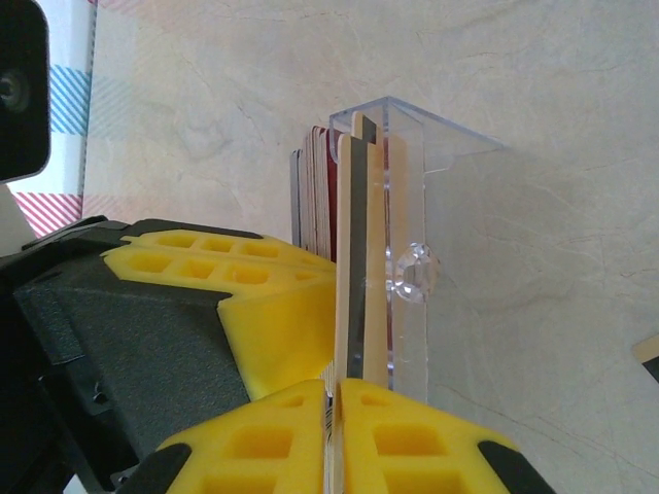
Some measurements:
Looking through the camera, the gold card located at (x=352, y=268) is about 9 centimeters away.
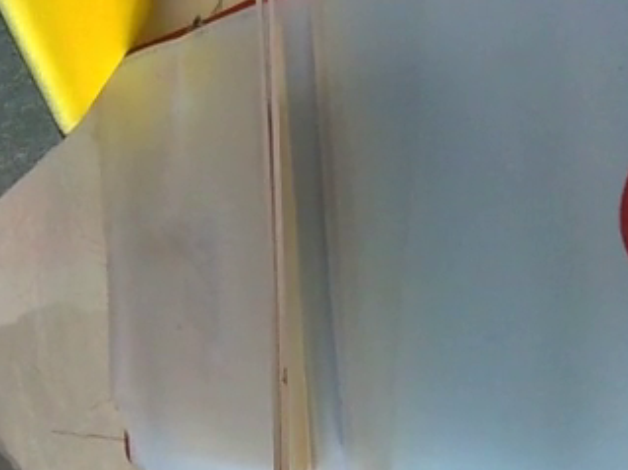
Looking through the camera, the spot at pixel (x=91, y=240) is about 22 centimeters away.
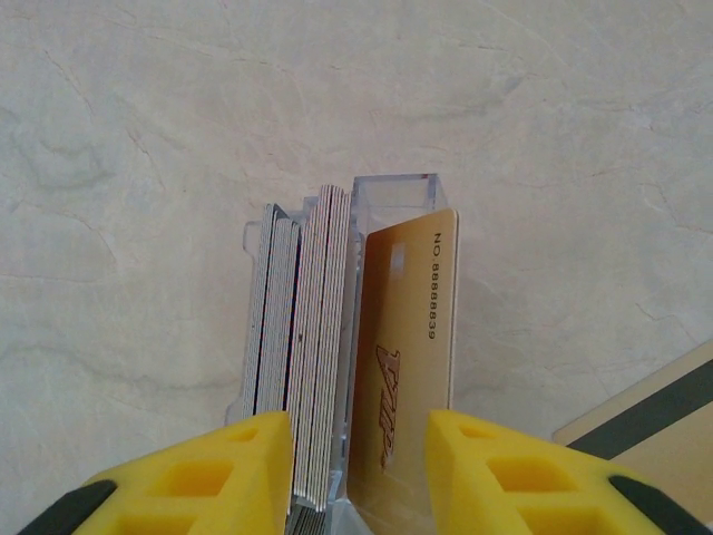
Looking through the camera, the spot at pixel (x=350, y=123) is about 23 centimeters away.
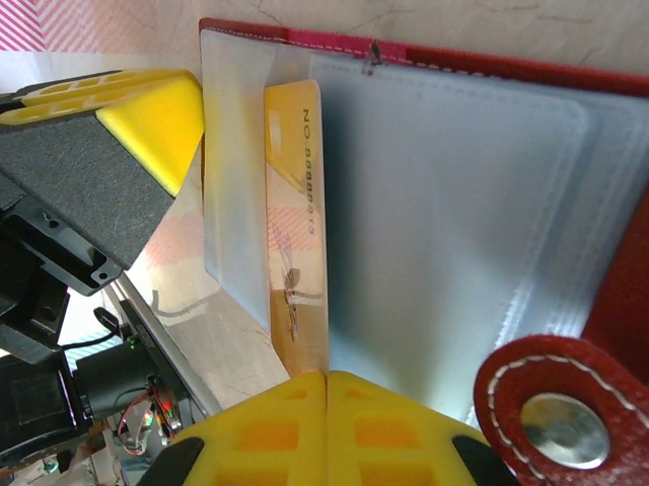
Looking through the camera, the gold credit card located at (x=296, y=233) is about 9 centimeters away.
